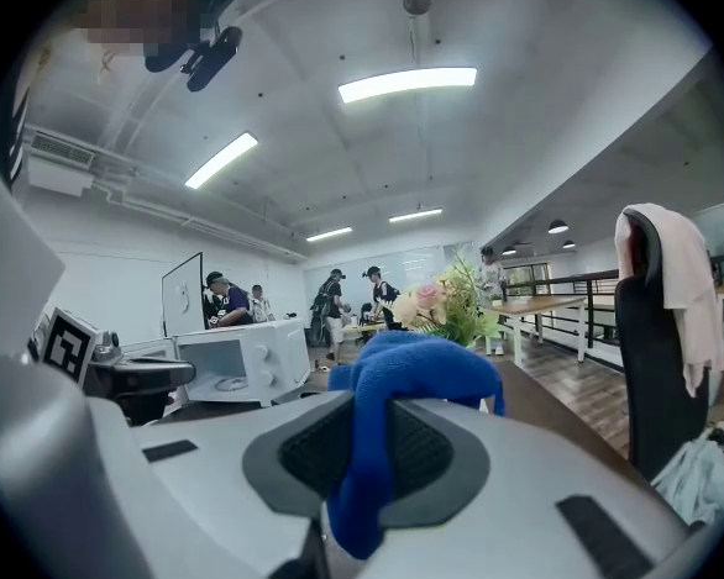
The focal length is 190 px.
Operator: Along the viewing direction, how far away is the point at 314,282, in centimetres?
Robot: Approx. 557.7 cm
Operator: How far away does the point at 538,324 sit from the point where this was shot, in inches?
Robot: Approx. 90.6 in
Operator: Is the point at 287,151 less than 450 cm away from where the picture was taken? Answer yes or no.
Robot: Yes
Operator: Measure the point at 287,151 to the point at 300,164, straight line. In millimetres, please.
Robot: Approx. 416 mm
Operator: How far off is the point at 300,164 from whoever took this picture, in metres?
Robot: Approx. 3.109 m
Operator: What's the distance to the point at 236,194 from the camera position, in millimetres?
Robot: Approx. 3391 mm
